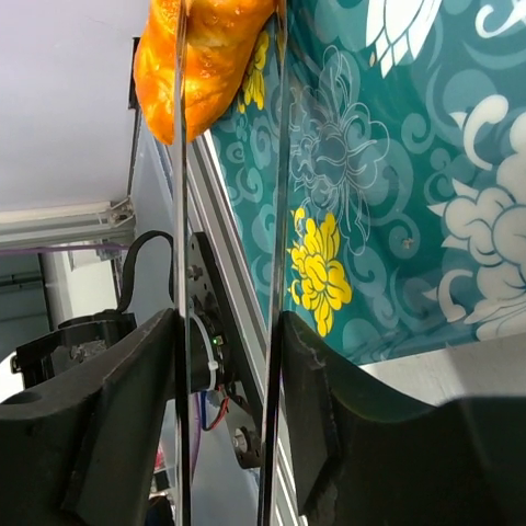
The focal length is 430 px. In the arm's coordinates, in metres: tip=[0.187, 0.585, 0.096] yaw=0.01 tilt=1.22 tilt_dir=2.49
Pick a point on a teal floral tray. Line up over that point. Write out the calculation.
Teal floral tray: at (442, 117)
Going straight down, the gripper lands at: (379, 292)
Error right in the picture ≈ 0.025 m
Error up in the picture ≈ 0.067 m
Picture right, in the arm's axes = (cos(yaw), sin(yaw)) = (cos(0.01), sin(0.01)) = (1.000, 0.010)
Picture up, in the arm's axes = (-sin(yaw), cos(yaw)) = (-0.010, 1.000)
Move = error right × picture right + error up × picture up = 0.025 × (1.000, 0.010) + 0.067 × (-0.010, 1.000) = (0.024, 0.067) m
New position = tip + move = (0.187, 0.585) + (0.024, 0.067) = (0.211, 0.652) m
Distance to move = √(0.024² + 0.067²) = 0.071 m
Lined up before moving (within 0.02 m)? 0.071 ≥ 0.02, so no
